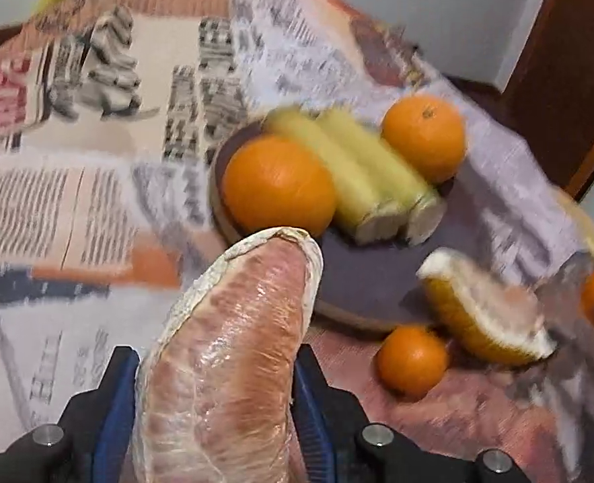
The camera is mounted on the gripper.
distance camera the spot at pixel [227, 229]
217 millimetres, roughly.
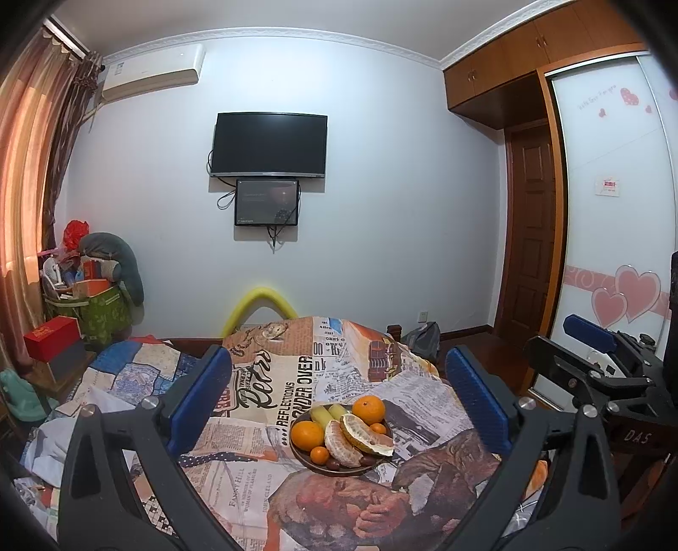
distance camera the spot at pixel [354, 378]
657 millimetres, roughly.
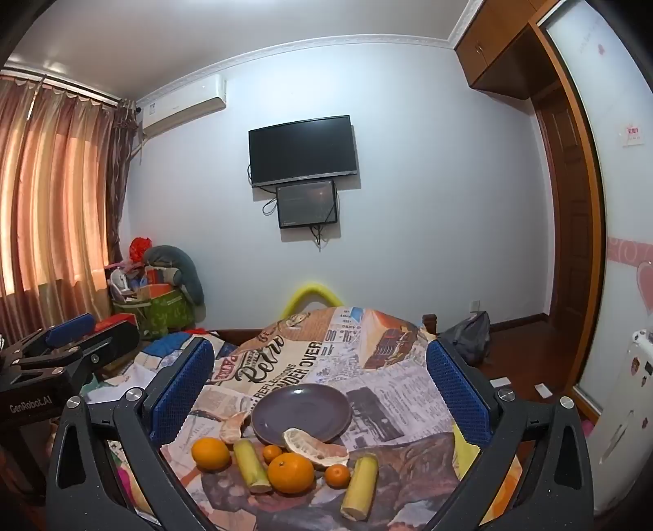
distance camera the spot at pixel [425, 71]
1408 millimetres, roughly.
